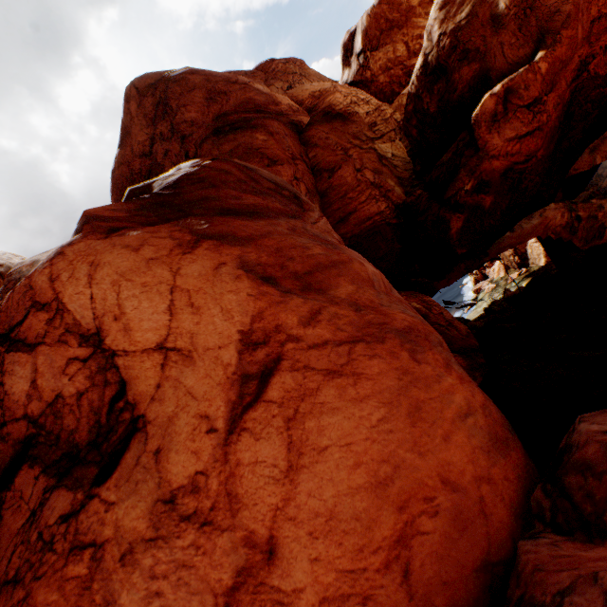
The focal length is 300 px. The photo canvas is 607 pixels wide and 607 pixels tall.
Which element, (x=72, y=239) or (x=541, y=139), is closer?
(x=72, y=239)

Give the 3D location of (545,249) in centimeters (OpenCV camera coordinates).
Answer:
(1629, -360, 2041)

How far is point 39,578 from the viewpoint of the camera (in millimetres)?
5332

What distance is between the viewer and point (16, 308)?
26.5ft

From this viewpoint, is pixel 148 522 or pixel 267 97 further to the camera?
pixel 267 97

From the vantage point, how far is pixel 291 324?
7.47 metres

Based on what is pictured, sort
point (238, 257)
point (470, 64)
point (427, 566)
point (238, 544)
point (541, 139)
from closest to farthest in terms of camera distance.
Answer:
point (238, 544), point (427, 566), point (238, 257), point (541, 139), point (470, 64)

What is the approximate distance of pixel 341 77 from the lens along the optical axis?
33781mm

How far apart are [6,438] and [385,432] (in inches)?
352

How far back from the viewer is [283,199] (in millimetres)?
12727

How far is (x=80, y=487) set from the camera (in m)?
6.27

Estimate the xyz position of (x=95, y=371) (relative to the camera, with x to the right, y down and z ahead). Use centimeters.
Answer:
(-495, 161, 721)

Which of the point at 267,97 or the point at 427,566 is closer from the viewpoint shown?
the point at 427,566

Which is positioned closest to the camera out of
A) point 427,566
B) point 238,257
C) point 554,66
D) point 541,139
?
point 427,566

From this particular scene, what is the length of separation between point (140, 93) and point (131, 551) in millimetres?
32571

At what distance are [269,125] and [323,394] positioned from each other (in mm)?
18987

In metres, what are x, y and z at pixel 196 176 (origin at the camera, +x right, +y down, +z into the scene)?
(-4.05, -4.80, 11.51)

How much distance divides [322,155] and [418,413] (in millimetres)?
19125

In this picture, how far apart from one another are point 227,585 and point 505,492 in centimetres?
598

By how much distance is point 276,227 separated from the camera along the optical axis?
10.2 meters

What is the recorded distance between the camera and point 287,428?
6277mm

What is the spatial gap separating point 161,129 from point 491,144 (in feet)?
74.8

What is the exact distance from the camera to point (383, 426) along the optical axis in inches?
259
